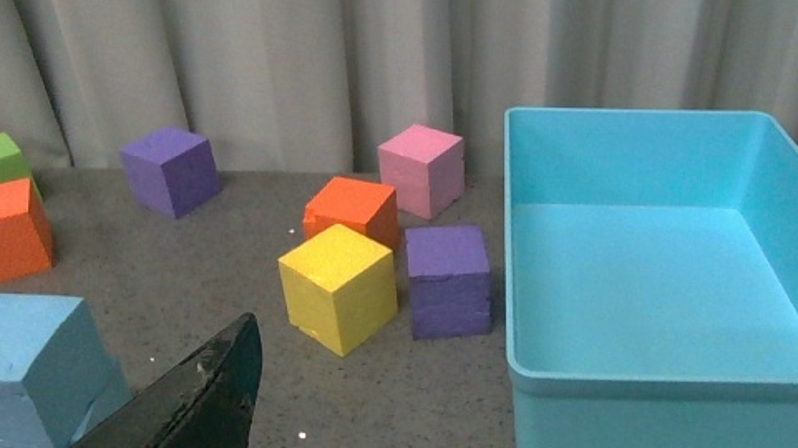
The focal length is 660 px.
- depth reading for the block at (340, 292) (inches): 17.7
